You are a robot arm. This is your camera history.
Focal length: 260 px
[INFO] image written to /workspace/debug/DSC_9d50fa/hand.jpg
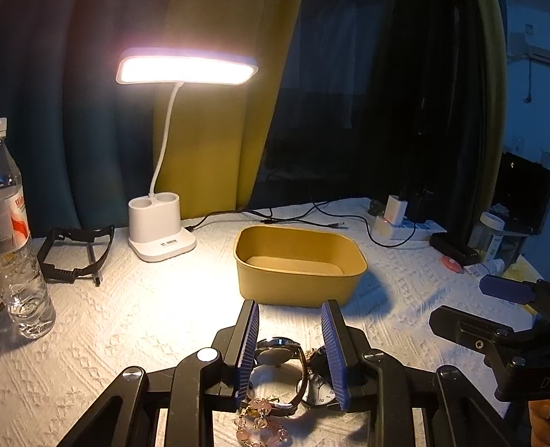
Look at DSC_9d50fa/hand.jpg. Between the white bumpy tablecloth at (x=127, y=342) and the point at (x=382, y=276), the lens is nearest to the white bumpy tablecloth at (x=127, y=342).
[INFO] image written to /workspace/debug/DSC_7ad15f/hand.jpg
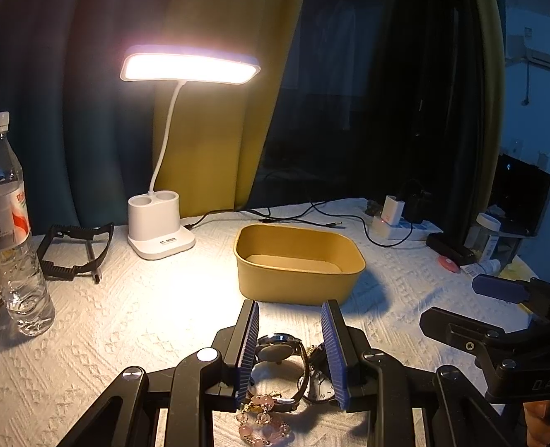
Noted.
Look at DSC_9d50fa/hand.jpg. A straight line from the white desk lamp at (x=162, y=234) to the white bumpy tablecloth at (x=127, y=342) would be 20.9 centimetres long.
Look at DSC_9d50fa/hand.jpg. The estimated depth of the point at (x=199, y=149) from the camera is 44.0 centimetres.
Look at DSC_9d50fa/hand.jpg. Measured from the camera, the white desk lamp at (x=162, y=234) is 38.8 centimetres away.
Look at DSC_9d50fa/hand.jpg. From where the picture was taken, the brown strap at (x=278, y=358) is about 20.4 centimetres away.
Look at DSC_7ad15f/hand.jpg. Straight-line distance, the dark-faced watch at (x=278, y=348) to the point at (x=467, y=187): 102.5 centimetres.
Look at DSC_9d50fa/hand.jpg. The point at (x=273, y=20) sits 36.1 centimetres from the camera.
